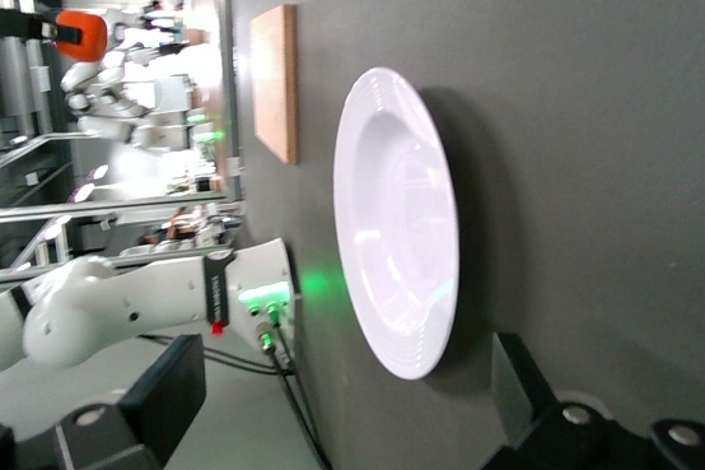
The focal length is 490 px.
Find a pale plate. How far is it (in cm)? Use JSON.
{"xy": [393, 240], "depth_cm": 40.0}
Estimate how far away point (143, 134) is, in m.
2.51
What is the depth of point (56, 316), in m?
0.69
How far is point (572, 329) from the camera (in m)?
0.23
